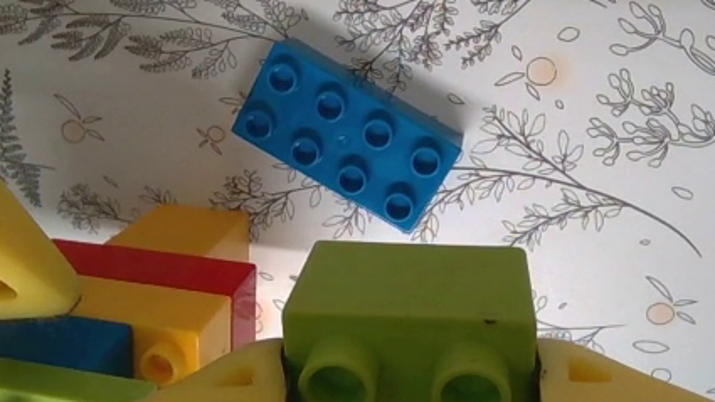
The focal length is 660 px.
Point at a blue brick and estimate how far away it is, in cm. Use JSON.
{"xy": [332, 125], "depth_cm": 19.5}
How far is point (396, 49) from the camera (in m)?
0.208
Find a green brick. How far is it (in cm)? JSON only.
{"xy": [409, 338], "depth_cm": 8.2}
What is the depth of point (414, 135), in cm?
19.3
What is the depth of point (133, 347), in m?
0.149
